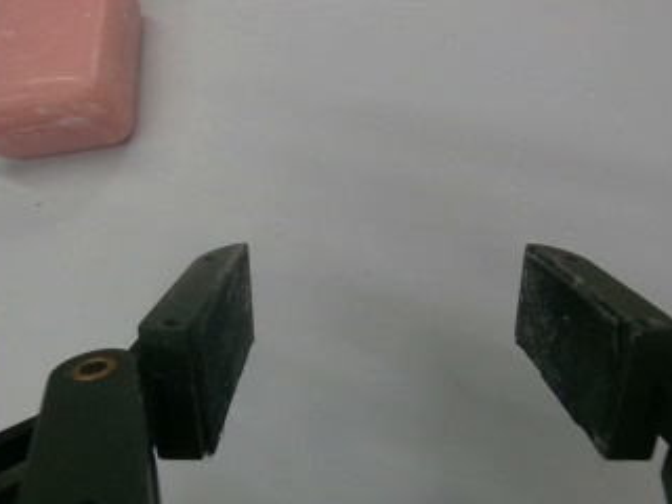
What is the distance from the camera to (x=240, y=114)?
169mm

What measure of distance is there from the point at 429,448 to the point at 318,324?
4.5 centimetres

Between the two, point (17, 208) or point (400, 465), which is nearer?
point (400, 465)

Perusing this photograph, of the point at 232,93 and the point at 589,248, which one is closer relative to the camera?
the point at 589,248

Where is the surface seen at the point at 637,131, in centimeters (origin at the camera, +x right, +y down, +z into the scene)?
(10.3, -4.1, 15.1)

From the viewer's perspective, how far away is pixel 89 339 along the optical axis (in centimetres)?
13.8

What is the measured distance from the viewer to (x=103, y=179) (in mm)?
162

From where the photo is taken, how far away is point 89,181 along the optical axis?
16.2 cm

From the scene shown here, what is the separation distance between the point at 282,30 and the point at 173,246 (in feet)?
0.33

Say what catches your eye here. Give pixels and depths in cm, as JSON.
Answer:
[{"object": "soap", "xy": [47, 72], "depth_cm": 14.9}]

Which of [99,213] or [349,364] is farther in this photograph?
[99,213]

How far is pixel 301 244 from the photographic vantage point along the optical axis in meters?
0.14

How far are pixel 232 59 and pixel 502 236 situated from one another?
124 millimetres

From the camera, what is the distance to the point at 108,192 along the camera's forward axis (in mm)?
160

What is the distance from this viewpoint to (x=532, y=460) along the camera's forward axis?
11.5cm

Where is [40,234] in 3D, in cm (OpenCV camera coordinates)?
(-9.9, -0.6, 15.5)

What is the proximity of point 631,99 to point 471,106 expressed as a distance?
0.06 metres

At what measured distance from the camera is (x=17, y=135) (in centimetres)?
15.3
